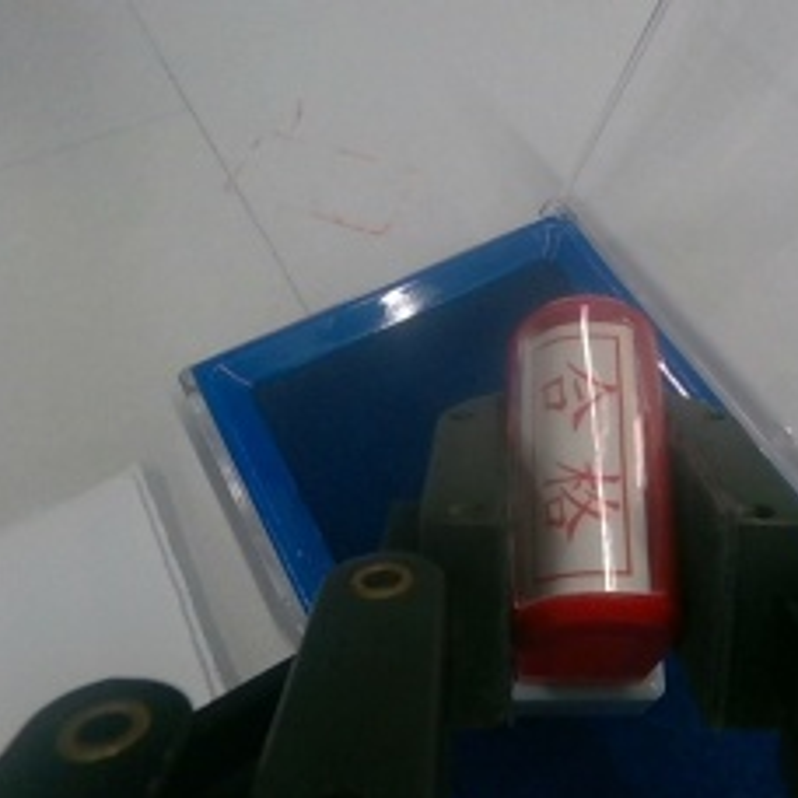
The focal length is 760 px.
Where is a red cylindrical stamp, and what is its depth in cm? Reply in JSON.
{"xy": [593, 554], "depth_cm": 7.9}
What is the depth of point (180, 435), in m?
0.153
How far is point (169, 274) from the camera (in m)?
0.172
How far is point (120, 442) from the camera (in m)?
0.151
